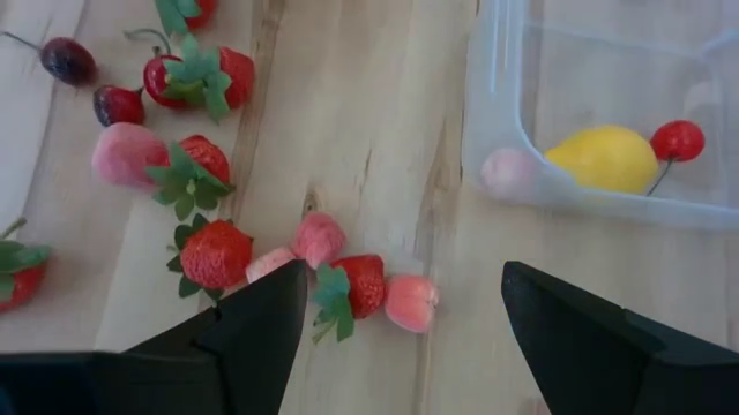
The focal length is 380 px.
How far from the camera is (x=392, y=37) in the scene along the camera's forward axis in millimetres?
230

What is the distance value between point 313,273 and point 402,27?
0.527 ft

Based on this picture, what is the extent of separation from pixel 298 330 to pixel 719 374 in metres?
0.08

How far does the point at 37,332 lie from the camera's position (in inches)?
7.08

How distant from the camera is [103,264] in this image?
0.618 ft

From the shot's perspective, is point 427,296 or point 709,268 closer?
point 427,296

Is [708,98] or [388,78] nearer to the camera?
[388,78]

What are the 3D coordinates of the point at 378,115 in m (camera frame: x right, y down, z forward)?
(0.003, -0.056, 0.220)

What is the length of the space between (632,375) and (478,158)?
0.542 ft

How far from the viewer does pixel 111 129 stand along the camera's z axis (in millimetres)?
178

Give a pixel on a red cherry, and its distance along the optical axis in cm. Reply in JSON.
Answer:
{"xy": [678, 138], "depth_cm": 21.7}

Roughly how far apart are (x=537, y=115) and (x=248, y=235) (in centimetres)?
18.7

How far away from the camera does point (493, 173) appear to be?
20.1 centimetres

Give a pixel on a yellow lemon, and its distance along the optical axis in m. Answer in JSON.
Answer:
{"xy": [603, 158], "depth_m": 0.188}

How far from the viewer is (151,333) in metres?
0.19

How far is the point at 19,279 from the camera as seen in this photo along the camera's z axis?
0.17 metres

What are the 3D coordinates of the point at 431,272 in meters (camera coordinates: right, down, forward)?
(0.033, 0.034, 0.208)

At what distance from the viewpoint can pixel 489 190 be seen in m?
0.21

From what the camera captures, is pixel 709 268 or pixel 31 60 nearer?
pixel 31 60
